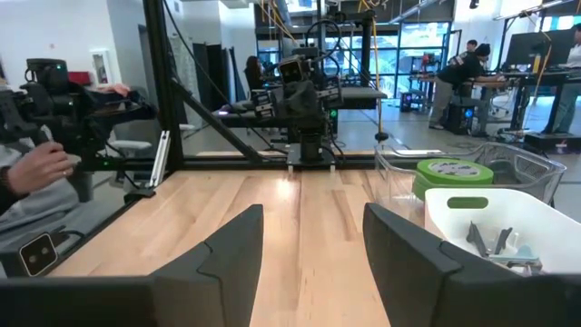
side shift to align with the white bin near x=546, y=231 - Right by 31 cm.
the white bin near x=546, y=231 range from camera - 36 cm.
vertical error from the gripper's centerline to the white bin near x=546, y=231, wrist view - Down by 15 cm.
